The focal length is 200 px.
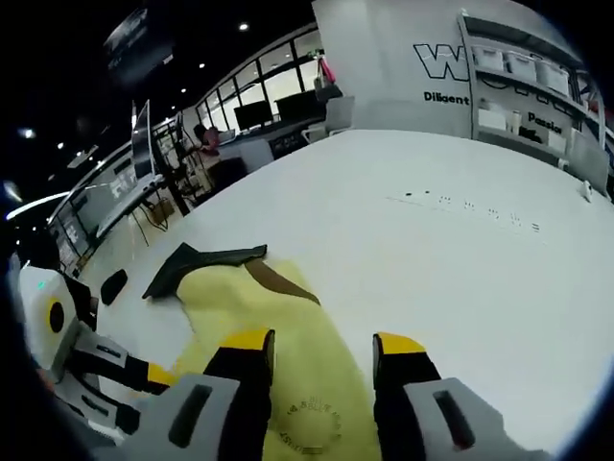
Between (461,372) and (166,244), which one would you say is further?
(166,244)

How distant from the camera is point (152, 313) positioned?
0.204 meters

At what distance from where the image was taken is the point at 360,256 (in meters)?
0.218

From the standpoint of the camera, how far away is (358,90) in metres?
1.875

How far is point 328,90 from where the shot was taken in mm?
1881

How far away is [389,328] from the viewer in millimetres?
146

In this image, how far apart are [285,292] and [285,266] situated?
63 mm

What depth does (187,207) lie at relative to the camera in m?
0.666

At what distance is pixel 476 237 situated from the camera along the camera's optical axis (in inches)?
7.71

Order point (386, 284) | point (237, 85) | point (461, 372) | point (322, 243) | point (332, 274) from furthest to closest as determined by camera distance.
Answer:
1. point (237, 85)
2. point (322, 243)
3. point (332, 274)
4. point (386, 284)
5. point (461, 372)

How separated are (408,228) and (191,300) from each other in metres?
0.269

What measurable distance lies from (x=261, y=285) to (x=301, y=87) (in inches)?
149.17

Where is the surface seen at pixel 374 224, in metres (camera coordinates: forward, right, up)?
(0.258, 0.073, 0.021)

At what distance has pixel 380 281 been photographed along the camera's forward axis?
186mm

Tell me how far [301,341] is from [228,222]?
29.8cm

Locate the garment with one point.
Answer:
(277, 335)

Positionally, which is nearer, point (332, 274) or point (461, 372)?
point (461, 372)

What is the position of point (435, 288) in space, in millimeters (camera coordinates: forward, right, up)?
(163, 108, -45)
